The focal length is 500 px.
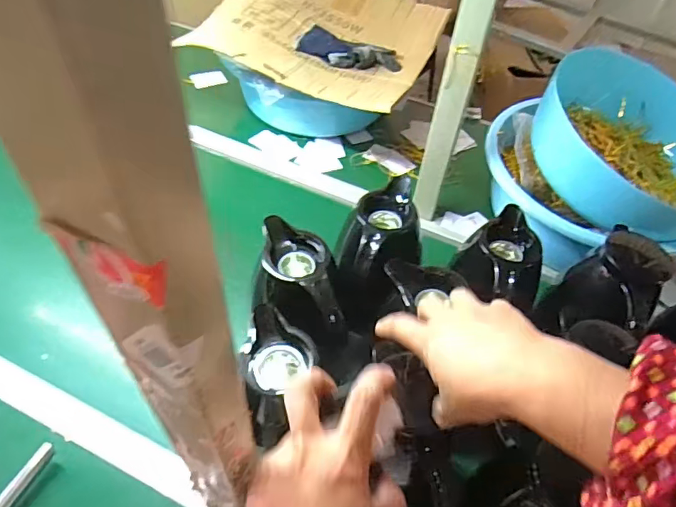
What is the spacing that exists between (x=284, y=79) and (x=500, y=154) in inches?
15.02

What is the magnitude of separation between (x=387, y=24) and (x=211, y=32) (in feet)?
1.244

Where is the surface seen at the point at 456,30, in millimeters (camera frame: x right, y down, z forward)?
(153, -287, 644)

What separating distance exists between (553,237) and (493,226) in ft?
0.547

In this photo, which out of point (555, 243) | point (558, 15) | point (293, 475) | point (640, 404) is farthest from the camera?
point (558, 15)

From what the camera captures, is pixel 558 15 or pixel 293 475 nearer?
pixel 293 475

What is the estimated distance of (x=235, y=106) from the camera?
1104 millimetres

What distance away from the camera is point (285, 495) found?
0.291 metres

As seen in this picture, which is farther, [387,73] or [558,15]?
[558,15]

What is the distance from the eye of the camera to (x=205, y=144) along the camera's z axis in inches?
37.44

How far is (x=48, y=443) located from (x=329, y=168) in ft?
2.090

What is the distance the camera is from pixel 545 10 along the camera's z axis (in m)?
2.373

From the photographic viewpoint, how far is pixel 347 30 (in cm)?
102.9

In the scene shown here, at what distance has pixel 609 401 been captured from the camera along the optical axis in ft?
0.900

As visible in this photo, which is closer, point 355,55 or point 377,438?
point 377,438

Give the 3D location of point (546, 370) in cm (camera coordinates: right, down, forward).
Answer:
(12.6, 7.1, 30.2)

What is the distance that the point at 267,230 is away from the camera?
23.31 inches

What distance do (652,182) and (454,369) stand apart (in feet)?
2.200

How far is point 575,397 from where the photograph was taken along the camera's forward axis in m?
0.286

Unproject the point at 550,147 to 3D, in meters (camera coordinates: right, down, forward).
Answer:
(0.315, -0.158, 0.739)

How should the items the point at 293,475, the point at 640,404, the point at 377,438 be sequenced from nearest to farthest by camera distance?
1. the point at 640,404
2. the point at 293,475
3. the point at 377,438

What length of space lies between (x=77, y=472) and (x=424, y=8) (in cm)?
102.1

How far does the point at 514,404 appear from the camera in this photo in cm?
31.0
